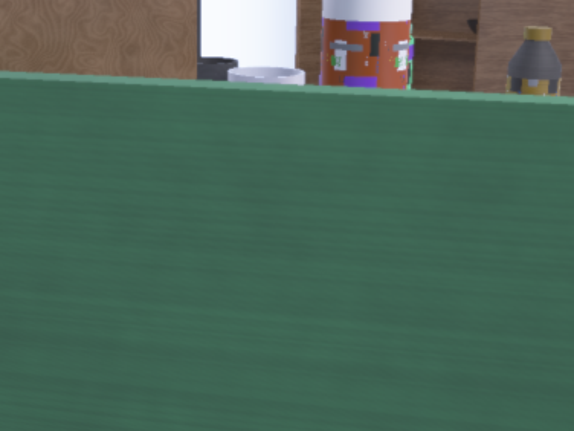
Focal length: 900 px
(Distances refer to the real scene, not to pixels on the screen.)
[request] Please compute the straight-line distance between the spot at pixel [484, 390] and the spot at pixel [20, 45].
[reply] approximately 47.4 centimetres
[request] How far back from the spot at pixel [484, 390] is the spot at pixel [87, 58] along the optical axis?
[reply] approximately 32.3 centimetres
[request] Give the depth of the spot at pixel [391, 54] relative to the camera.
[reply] approximately 87.2 centimetres
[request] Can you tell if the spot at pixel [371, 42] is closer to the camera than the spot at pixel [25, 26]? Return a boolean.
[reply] false
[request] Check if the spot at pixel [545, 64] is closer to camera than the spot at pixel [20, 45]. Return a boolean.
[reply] false
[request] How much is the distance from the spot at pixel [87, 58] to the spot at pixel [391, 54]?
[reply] approximately 30.1 centimetres
